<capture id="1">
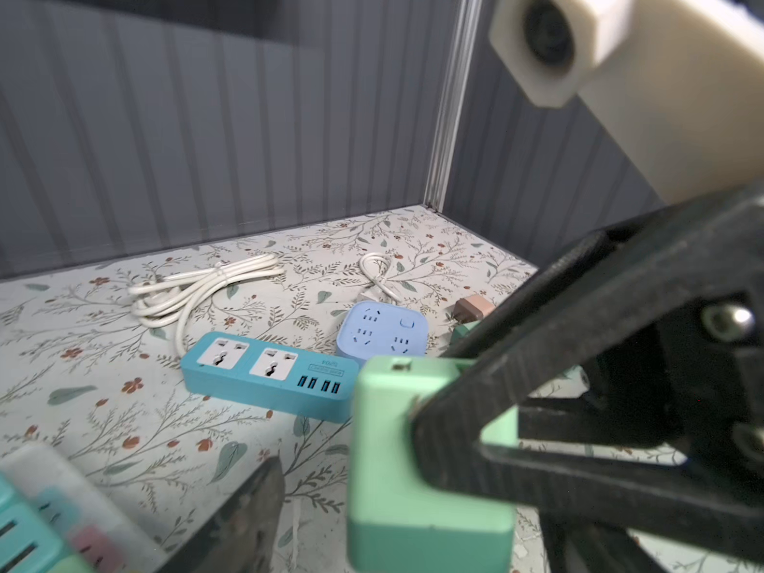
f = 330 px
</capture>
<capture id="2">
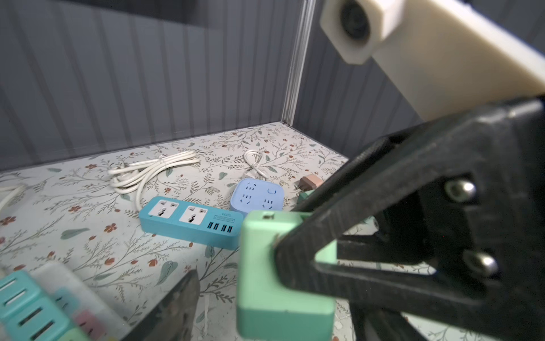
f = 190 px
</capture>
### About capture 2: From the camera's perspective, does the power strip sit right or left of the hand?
Left

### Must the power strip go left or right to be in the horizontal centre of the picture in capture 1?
Right

